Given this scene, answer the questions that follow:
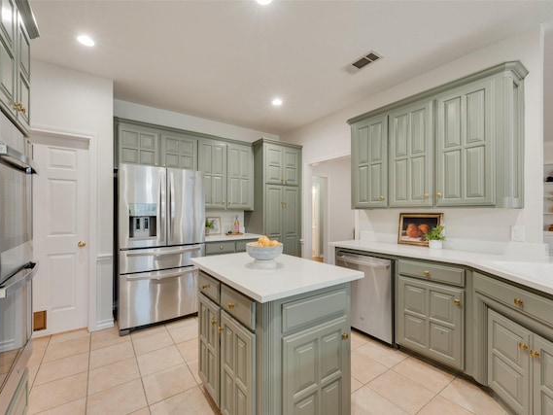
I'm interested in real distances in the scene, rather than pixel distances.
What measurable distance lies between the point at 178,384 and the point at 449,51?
3.80 metres

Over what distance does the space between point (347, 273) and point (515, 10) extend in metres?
2.37

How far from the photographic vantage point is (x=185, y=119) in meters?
4.00

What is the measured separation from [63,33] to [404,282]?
12.3 feet

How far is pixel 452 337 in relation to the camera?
6.92 feet

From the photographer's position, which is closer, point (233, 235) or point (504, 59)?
point (504, 59)

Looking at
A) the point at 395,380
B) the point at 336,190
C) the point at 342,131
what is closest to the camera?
the point at 395,380

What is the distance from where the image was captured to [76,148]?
9.20 feet

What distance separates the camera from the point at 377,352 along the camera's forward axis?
8.19ft

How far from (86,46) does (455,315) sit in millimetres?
3976

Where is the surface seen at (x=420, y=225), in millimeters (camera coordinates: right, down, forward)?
(1565, 200, 2868)

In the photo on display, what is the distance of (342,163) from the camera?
625cm

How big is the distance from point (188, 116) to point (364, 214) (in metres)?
3.08

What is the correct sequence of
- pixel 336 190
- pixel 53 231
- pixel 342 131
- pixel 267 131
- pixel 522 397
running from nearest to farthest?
1. pixel 522 397
2. pixel 53 231
3. pixel 342 131
4. pixel 267 131
5. pixel 336 190

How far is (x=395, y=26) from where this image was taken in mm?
2169

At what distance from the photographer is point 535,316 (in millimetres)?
1513

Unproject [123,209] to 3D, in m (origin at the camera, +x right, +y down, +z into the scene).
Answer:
(-1.68, 0.02, 2.73)

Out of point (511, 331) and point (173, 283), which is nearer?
point (511, 331)

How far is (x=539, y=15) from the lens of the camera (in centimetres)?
205

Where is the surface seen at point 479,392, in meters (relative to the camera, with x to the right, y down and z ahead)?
(1.50, 1.37, 1.96)

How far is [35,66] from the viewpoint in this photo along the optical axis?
249cm

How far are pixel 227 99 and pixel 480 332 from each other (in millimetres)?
3584

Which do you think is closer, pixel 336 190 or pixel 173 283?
pixel 173 283
